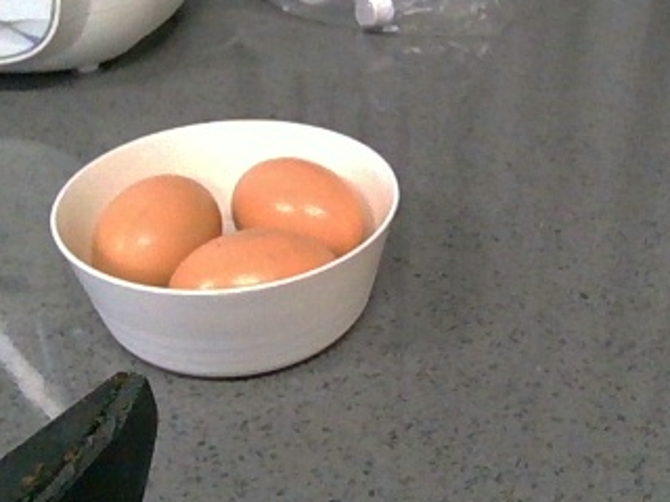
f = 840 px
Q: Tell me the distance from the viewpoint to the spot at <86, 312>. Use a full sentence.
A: The image puts the spot at <86, 312> at a depth of 31.9 cm.
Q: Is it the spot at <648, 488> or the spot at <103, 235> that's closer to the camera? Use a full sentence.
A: Out of the spot at <648, 488> and the spot at <103, 235>, closest to the camera is the spot at <648, 488>.
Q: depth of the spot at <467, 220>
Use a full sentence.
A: The spot at <467, 220> is at a depth of 36.8 cm.
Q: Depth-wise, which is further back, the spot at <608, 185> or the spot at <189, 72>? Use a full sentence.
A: Out of the spot at <608, 185> and the spot at <189, 72>, the one further from the camera is the spot at <189, 72>.
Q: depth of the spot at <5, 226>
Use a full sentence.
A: In this image, the depth of the spot at <5, 226> is roughly 37.6 cm.
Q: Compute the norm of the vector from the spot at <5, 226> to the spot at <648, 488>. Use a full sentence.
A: The distance of the spot at <5, 226> from the spot at <648, 488> is about 28.3 cm.
